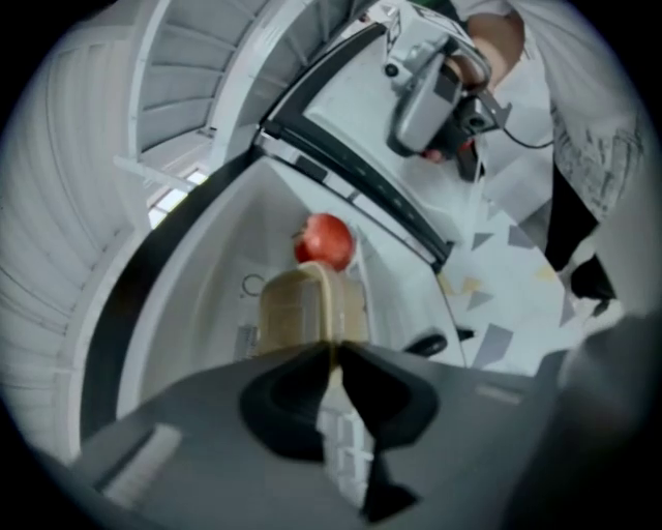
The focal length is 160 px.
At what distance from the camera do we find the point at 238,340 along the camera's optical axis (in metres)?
0.219

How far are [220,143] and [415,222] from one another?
574 millimetres

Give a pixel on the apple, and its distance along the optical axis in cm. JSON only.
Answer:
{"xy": [323, 241], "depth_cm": 17.8}

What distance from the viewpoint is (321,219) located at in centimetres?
18.8

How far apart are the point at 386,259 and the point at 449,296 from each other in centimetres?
19.5

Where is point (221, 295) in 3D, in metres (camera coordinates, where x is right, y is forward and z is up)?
(-0.191, 0.234, -0.053)

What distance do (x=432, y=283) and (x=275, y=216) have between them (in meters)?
0.363

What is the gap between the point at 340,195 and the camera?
0.733 feet

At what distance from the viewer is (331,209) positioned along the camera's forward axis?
0.743ft

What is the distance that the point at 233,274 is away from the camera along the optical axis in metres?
0.266

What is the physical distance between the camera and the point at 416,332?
0.322 m

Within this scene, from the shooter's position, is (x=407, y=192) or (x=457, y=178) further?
(x=457, y=178)

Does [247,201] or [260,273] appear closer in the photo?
[247,201]

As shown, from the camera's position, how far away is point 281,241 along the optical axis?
26.5 centimetres

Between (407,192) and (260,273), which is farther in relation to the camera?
(260,273)

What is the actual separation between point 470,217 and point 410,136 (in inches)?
14.52

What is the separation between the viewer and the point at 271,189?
0.193 metres

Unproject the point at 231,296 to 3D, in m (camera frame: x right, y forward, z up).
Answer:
(-0.180, 0.247, -0.057)
